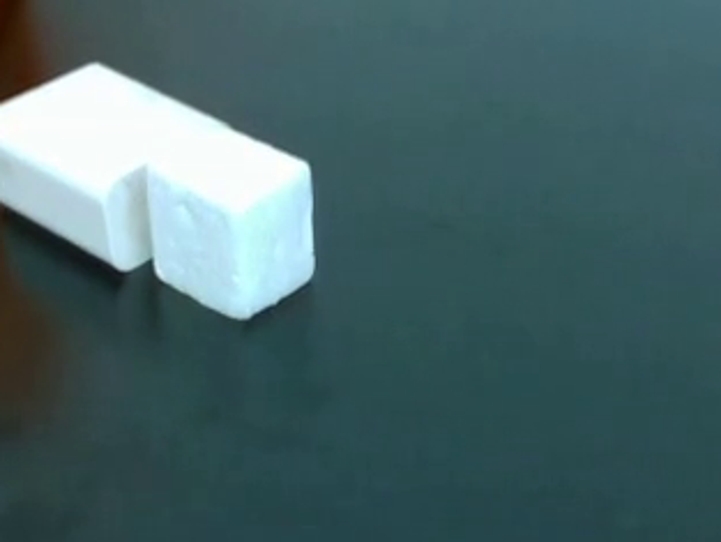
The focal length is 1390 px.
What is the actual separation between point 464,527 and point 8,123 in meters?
0.173

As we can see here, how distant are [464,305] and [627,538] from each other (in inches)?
3.54

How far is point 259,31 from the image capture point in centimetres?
49.3

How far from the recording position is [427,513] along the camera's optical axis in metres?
0.305

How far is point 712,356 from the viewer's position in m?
0.348

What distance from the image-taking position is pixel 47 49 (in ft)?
1.578

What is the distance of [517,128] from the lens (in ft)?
1.449

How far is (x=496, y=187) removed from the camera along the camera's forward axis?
413mm

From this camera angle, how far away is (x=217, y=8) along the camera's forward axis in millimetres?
507

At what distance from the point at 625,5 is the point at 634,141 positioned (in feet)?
0.317

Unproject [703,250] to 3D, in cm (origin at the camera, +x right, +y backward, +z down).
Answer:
(9.5, -38.7, -0.6)

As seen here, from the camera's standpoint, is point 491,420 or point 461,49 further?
point 461,49

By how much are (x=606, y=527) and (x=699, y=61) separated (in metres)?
0.226

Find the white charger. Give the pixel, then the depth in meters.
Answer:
(86,153), 0.374 meters

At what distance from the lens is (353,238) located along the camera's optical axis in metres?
0.391

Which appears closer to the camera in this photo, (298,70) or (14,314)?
(14,314)

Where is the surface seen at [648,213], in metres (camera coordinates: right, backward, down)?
(0.083, -0.402, -0.017)
